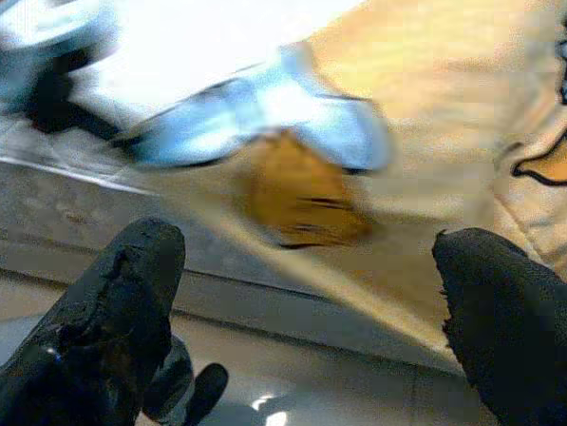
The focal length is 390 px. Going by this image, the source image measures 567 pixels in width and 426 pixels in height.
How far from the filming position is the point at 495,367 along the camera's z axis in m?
0.078

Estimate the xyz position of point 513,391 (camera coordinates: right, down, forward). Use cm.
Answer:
(4.3, 3.4, 7.3)

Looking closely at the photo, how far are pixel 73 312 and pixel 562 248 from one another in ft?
1.283

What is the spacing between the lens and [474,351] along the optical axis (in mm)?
84

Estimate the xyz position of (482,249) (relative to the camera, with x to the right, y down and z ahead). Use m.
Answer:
(0.045, 0.008, 0.086)

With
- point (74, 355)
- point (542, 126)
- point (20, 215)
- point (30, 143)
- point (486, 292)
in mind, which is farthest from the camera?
point (20, 215)

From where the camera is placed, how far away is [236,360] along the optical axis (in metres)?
0.837

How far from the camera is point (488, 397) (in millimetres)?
77

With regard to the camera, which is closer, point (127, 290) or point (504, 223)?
point (127, 290)

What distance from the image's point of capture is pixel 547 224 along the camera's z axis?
0.328 m

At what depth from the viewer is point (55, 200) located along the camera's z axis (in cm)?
62.3

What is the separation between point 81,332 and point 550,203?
0.358 meters

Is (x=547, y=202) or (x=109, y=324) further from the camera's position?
(x=547, y=202)

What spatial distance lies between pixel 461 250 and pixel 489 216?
10.01 inches

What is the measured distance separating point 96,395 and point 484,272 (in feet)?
0.256

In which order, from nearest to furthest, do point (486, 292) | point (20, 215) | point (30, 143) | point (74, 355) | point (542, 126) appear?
point (74, 355)
point (486, 292)
point (542, 126)
point (30, 143)
point (20, 215)

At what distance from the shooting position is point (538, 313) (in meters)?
0.069

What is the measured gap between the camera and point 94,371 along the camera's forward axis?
0.203 ft

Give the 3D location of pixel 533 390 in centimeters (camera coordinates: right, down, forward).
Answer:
(4.4, 3.1, 6.9)

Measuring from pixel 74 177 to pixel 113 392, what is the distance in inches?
21.82

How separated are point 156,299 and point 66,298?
16mm

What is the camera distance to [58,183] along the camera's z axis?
0.576 meters
